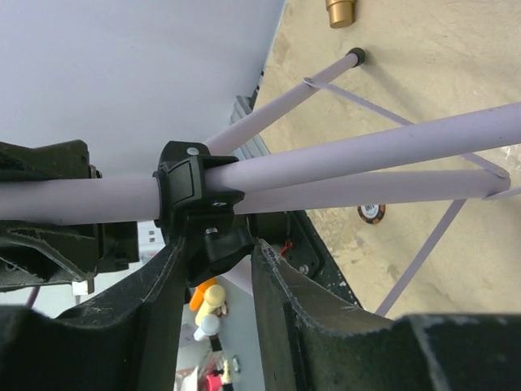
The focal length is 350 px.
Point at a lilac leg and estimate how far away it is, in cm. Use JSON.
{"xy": [518, 122], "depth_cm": 11.9}
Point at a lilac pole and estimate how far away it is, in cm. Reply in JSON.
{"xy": [415, 186], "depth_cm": 18.9}
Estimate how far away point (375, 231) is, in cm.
39.0
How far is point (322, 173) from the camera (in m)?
0.132
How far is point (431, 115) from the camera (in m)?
0.319
